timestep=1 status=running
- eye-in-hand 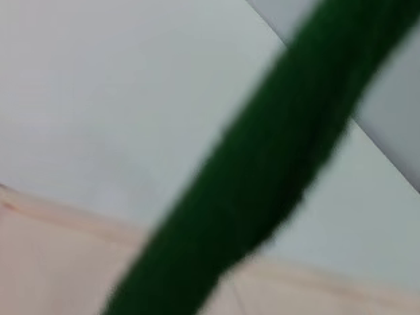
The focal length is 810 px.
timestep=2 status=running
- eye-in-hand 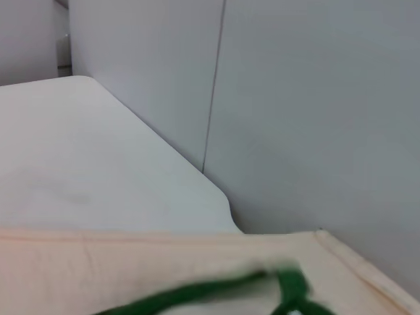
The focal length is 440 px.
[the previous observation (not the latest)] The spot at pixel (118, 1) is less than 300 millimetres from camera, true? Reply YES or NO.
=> NO.
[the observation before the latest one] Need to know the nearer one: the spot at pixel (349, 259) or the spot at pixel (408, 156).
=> The spot at pixel (349, 259).
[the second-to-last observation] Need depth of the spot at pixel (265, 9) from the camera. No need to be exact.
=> That's 680 millimetres.
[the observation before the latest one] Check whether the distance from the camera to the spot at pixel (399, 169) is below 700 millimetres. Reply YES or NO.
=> YES.
